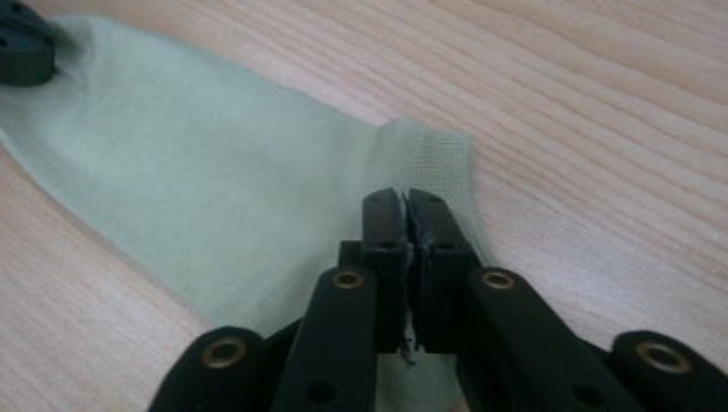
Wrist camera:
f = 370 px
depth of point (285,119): 129 mm
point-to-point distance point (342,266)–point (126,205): 85 mm
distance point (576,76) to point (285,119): 106 mm
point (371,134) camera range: 121 mm
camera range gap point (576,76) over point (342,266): 59 mm
